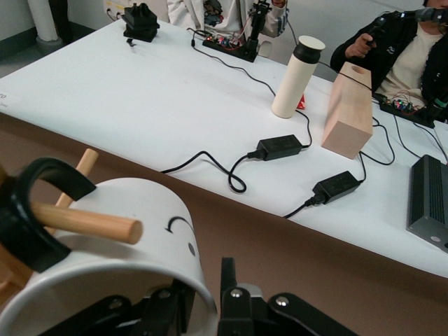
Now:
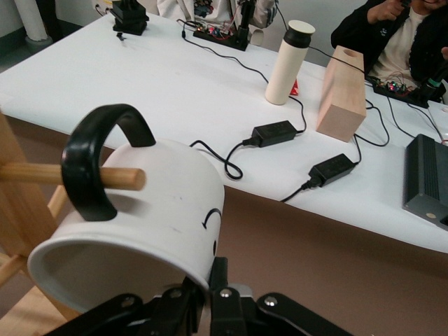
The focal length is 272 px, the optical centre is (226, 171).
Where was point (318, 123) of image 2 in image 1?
[324, 139]
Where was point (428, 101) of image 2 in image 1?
[434, 121]
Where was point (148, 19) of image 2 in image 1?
[158, 26]
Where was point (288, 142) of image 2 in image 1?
[293, 156]
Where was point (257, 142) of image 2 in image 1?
[262, 155]
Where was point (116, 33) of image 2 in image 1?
[126, 39]
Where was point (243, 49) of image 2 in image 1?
[252, 60]
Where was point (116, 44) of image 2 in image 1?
[126, 50]
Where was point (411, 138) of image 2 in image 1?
[417, 158]
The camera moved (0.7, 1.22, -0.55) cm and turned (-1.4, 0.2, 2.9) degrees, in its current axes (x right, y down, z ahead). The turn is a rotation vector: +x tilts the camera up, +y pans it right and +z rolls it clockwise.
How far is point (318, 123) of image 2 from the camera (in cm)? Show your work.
Match in image 1: (324, 139)
Lens distortion: small
Corrected for the turn = (324, 139) rotated by (1.4, -0.2, -2.9) degrees = (321, 127)
Disparity in y = 127 - 123 = 4 px, too small to triangulate
Estimated depth ≈ 73.9 cm
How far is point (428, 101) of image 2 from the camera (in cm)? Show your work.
Match in image 1: (434, 121)
Lens distortion: small
Corrected for the turn = (434, 121) rotated by (1.4, -0.2, -2.9) degrees = (431, 104)
Disparity in x = 431 - 428 = 3 px, too small to triangulate
Estimated depth ≈ 100.1 cm
